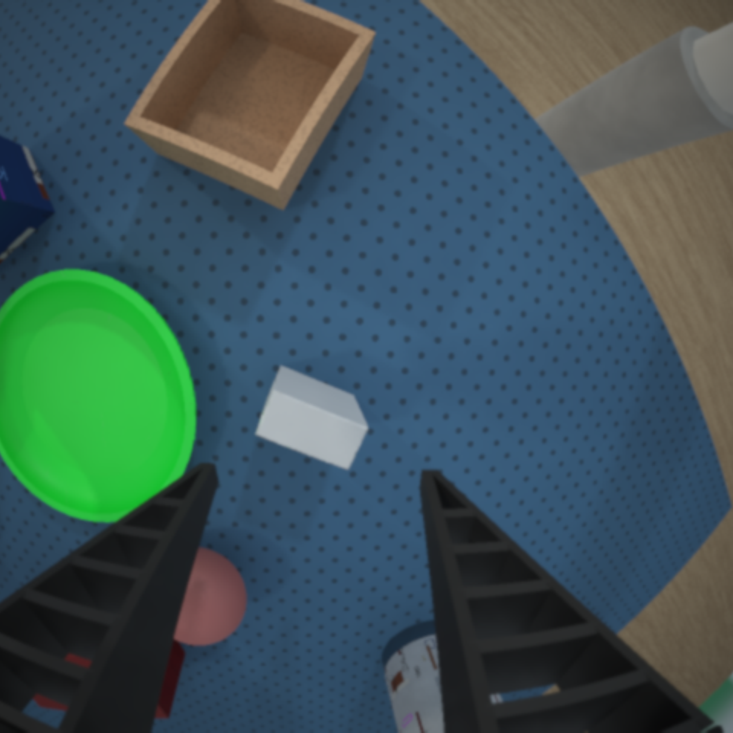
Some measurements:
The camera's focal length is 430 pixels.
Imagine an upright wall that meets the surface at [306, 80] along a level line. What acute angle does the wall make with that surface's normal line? 0°.
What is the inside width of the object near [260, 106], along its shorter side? 6.5 cm.
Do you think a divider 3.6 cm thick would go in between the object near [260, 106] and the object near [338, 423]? Yes.
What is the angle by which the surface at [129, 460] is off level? 0°.
